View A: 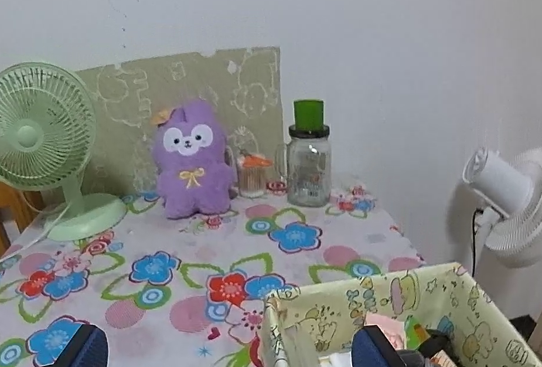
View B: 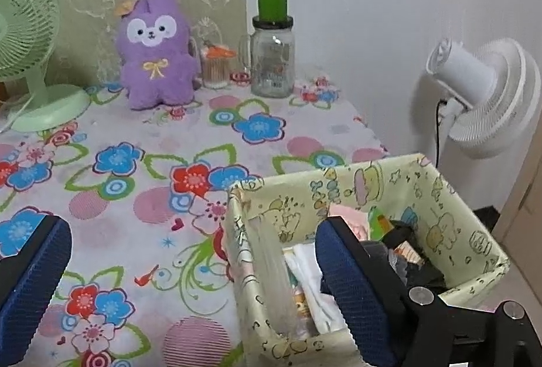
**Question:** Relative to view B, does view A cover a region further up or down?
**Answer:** Up.

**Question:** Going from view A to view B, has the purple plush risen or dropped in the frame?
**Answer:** Risen.

